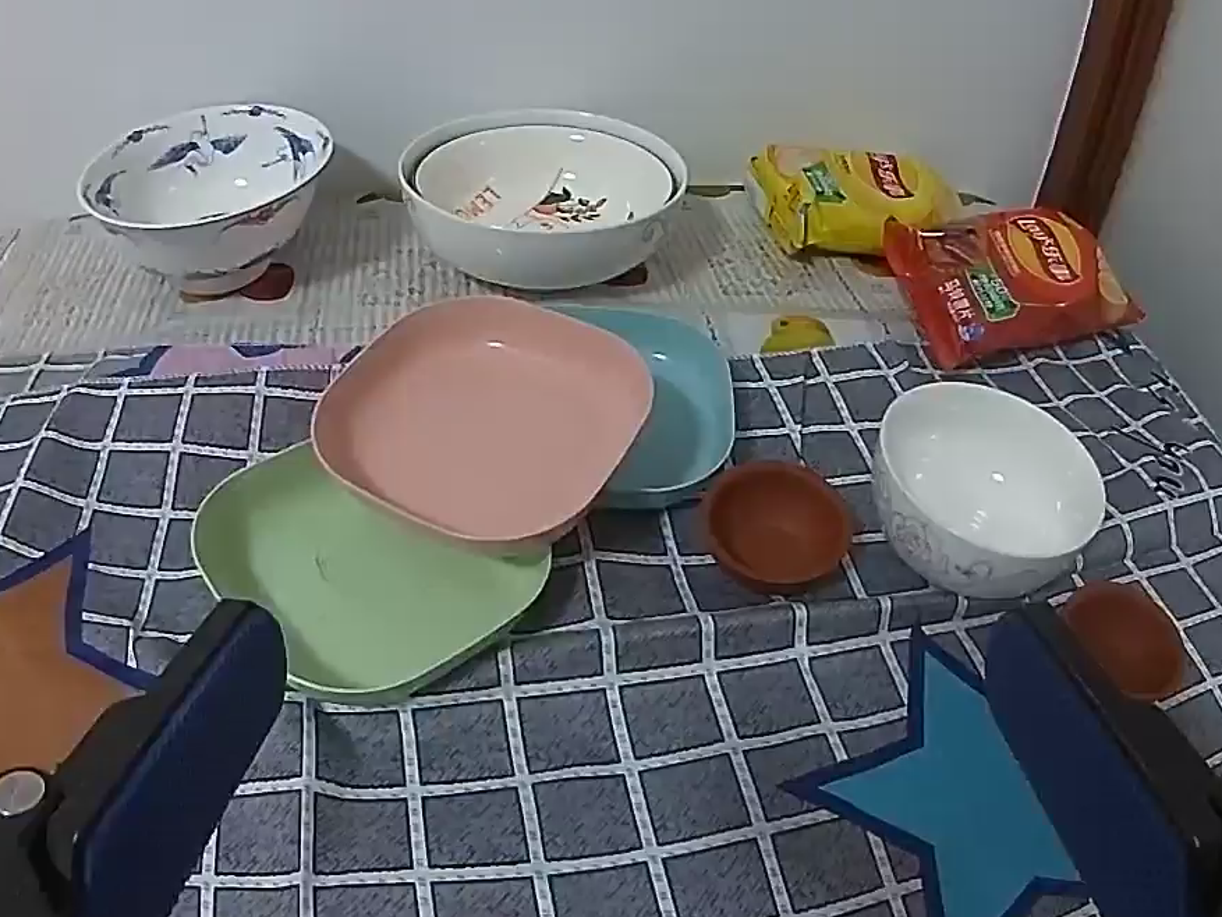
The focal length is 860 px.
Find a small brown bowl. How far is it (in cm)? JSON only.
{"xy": [779, 527], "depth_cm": 41.5}
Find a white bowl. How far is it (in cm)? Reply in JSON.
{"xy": [988, 495], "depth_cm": 43.2}
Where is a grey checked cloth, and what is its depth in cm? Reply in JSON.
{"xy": [555, 898], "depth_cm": 26.6}
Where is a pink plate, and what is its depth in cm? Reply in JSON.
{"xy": [485, 420], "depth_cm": 40.9}
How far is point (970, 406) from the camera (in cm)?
43.9
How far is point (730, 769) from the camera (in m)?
0.32
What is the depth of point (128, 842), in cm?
6.3
